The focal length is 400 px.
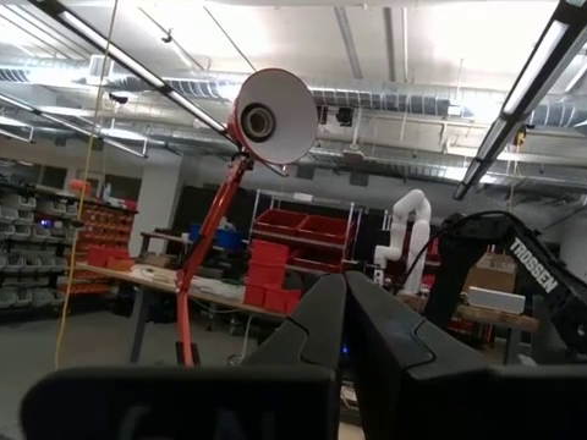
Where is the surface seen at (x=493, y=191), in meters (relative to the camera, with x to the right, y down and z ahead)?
(2.627, -0.377, 5.056)

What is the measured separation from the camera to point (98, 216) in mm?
4494

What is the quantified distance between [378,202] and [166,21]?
3175 mm

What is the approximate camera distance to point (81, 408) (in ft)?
0.118

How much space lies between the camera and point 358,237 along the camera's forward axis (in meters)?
4.933

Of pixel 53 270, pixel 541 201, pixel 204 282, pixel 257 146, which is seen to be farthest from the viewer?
pixel 541 201

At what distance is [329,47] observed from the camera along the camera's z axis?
3630mm

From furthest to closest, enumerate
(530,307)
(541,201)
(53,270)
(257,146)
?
(541,201) → (53,270) → (530,307) → (257,146)

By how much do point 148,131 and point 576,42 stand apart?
4.912 metres

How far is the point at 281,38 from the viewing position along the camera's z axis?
365.9 cm

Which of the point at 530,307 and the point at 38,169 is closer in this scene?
the point at 530,307

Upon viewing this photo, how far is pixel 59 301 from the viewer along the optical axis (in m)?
4.082

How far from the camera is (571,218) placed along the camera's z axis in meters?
4.758

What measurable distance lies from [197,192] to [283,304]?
3.450 meters

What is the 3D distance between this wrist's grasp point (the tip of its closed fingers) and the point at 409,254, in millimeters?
2467

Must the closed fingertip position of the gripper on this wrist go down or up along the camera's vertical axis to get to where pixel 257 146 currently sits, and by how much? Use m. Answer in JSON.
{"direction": "up", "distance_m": 0.125}

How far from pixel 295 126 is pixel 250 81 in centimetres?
8.9

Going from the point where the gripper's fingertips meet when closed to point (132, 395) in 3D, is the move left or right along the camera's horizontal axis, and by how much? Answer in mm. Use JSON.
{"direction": "left", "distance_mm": 30}

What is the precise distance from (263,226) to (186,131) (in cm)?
166.2

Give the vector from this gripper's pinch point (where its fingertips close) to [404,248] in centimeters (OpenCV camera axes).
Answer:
(69.8, 16.5, 240.7)

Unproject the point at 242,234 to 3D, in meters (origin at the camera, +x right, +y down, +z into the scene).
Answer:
(-0.649, 0.183, 5.170)

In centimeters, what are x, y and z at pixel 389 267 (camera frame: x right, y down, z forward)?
(61.9, 30.3, 251.6)

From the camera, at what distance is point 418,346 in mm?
64

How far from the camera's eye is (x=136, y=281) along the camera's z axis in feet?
8.699

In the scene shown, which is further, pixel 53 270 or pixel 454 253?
pixel 53 270

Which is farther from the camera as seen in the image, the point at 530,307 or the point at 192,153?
the point at 192,153

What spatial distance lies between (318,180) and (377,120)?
1.122 metres
